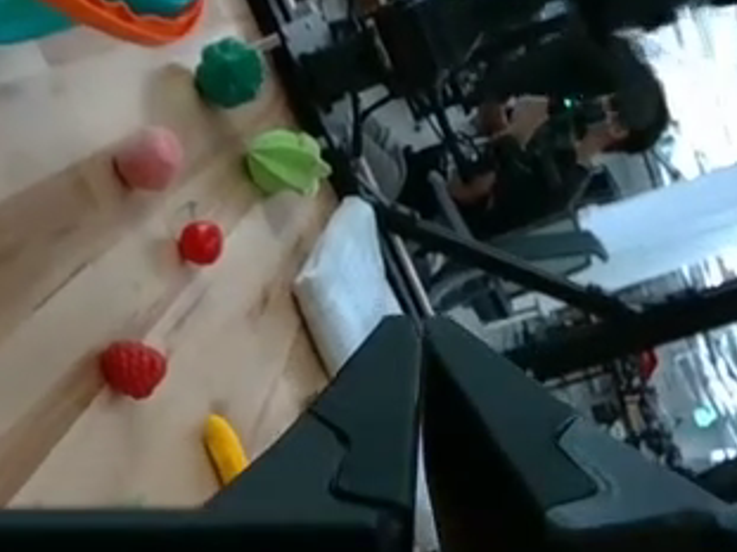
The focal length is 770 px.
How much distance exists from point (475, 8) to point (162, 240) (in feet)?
1.299

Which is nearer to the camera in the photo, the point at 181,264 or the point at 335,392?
the point at 335,392

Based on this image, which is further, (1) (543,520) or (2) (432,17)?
(2) (432,17)

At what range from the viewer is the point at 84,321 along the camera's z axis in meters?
0.337

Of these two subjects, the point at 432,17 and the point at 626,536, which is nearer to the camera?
the point at 626,536

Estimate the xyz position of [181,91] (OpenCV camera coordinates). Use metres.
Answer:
(-0.125, -0.124, 0.505)

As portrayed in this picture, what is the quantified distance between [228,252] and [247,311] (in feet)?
0.132

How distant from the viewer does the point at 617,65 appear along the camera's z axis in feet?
1.765

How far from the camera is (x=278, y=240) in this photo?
1.921ft

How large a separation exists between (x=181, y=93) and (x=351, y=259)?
203 mm

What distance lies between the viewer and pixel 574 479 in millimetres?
63

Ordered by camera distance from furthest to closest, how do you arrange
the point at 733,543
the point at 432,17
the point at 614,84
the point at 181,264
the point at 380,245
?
the point at 380,245 > the point at 432,17 > the point at 614,84 > the point at 181,264 > the point at 733,543

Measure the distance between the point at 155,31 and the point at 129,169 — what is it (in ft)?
0.379

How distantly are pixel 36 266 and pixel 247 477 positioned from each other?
0.287m

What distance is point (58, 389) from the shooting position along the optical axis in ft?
1.013

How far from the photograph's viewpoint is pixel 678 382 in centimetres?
477.8

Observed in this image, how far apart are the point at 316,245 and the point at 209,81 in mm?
168

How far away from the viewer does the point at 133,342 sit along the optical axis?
345mm

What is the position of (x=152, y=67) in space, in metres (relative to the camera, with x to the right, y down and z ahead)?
(-0.137, -0.133, 0.478)

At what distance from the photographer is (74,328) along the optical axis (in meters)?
0.330

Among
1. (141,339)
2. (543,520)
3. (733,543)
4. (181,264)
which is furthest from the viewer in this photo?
(181,264)

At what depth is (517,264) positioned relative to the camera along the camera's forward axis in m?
0.788

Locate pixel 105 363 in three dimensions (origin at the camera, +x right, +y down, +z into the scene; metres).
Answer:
(-0.115, 0.038, 0.337)
